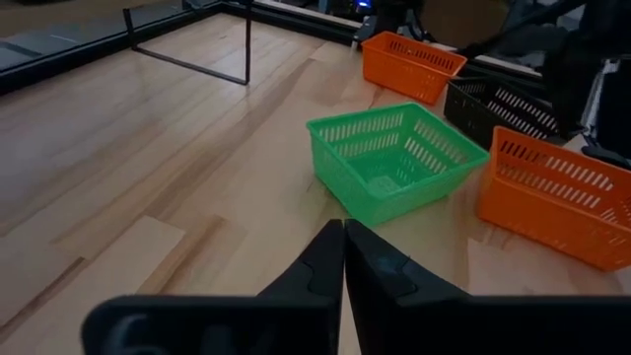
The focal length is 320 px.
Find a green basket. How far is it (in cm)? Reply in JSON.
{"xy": [395, 159], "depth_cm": 38.9}
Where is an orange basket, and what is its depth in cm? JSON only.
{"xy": [535, 180], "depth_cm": 37.6}
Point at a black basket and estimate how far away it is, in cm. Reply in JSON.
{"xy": [474, 109], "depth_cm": 44.3}
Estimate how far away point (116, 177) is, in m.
0.301
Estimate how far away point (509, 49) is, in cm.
29.5
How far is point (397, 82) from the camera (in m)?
0.529
